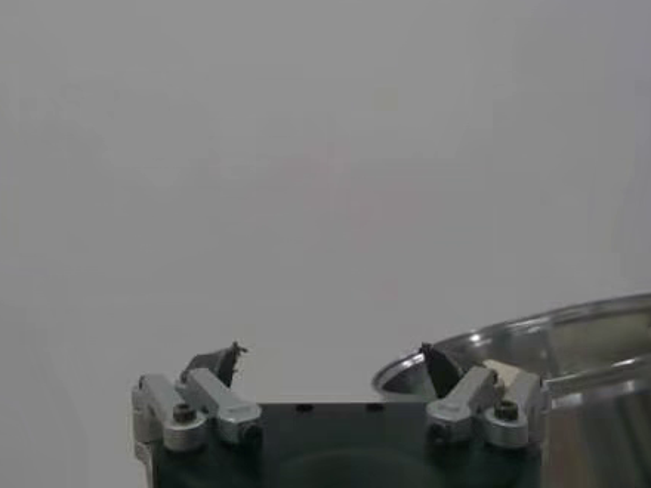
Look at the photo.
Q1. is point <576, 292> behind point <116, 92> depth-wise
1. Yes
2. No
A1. 1.

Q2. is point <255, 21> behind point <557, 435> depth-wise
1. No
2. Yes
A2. 2.

